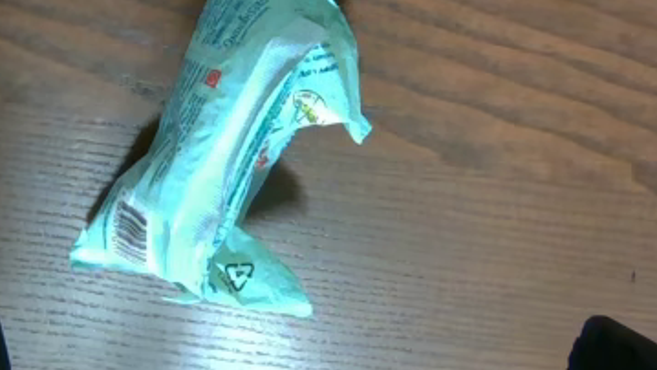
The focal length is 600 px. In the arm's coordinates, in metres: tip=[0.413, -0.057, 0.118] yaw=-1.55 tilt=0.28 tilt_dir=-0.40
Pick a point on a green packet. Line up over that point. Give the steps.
Green packet: pixel (266, 83)
Spot straight below the gripper: (249, 201)
Offset right in the picture ≈ 0.005 m
Offset up in the picture ≈ 0.035 m
Picture right, in the arm's axes = (cos(yaw), sin(yaw)) = (cos(-1.55), sin(-1.55)) = (0.021, -1.000)
Picture up, in the arm's axes = (-sin(yaw), cos(yaw)) = (1.000, 0.021)
Move = offset right × picture right + offset up × picture up = 0.005 × (0.021, -1.000) + 0.035 × (1.000, 0.021) = (0.035, -0.004) m
Goal = tip + move = (0.413, -0.057) + (0.035, -0.004) = (0.448, -0.061) m
Length of the move = √(0.035² + (-0.004)²) = 0.035 m
Lined up to begin with (within 0.02 m)? 0.035 ≥ 0.02, so no
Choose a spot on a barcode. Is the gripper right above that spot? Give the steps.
Barcode: pixel (130, 220)
Spot straight below the gripper: (249, 201)
Offset right in the picture ≈ -0.036 m
Offset up in the picture ≈ -0.008 m
Picture right, in the arm's axes = (cos(yaw), sin(yaw)) = (cos(-1.55), sin(-1.55)) = (0.021, -1.000)
Picture up, in the arm's axes = (-sin(yaw), cos(yaw)) = (1.000, 0.021)
Move = offset right × picture right + offset up × picture up = -0.036 × (0.021, -1.000) + (-0.008) × (1.000, 0.021) = (-0.009, 0.036) m
Goal = tip + move = (0.413, -0.057) + (-0.009, 0.036) = (0.404, -0.021) m
Length of the move = √((-0.009)² + 0.036²) = 0.037 m
Lined up (within 0.02 m)? 0.037 ≥ 0.02, so no
